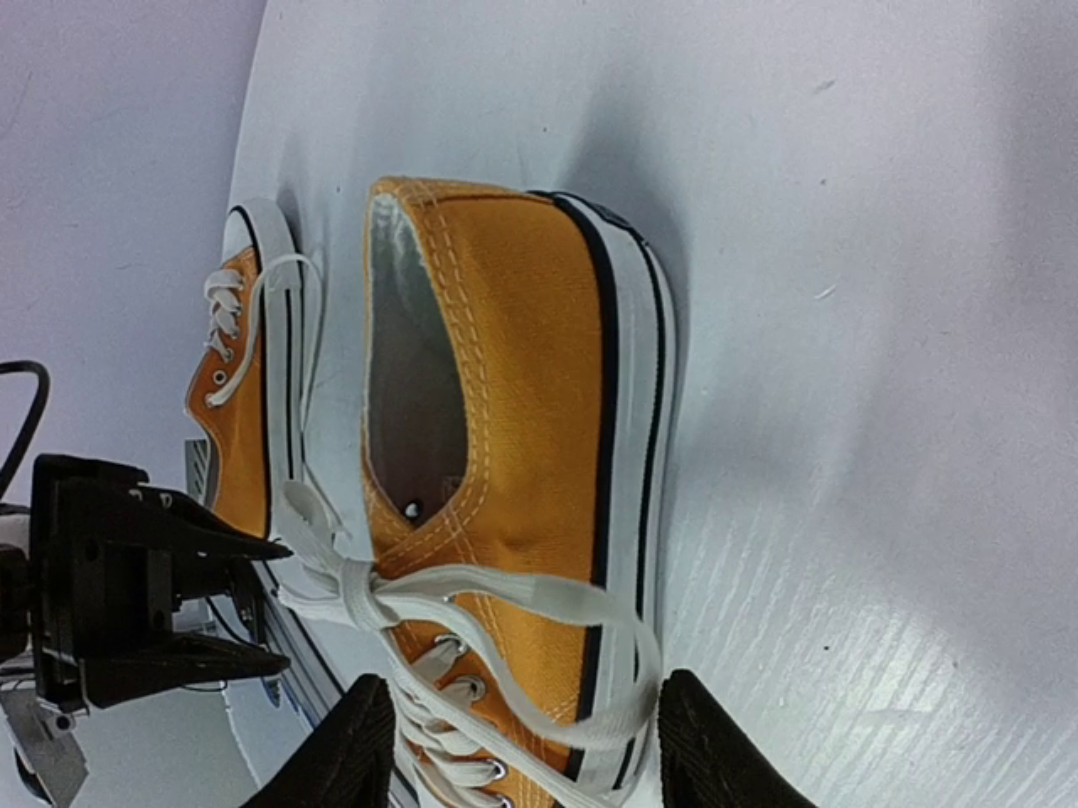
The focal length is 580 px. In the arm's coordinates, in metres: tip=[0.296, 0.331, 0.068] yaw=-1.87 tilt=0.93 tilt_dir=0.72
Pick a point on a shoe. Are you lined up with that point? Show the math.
Shoe: pixel (522, 315)
Where the gripper would land if lowered straight down: (737, 594)
Offset right in the image ≈ -0.021 m
Offset up in the image ≈ 0.069 m
Image right, in the arm's axes = (cos(yaw), sin(yaw)) = (cos(-1.87), sin(-1.87)) = (-0.295, -0.956)
Image up, in the arm's axes = (-sin(yaw), cos(yaw)) = (0.956, -0.295)
Move = offset right * image right + offset up * image up = -0.021 * (-0.295, -0.956) + 0.069 * (0.956, -0.295) = (0.072, 0.000) m
New position = tip + move = (0.296, 0.331) + (0.072, 0.000) = (0.368, 0.331) m
Length of the move = sqrt(0.072^2 + 0.000^2) = 0.072 m
Lined up (within 0.02 m)? 0.072 >= 0.02, so no
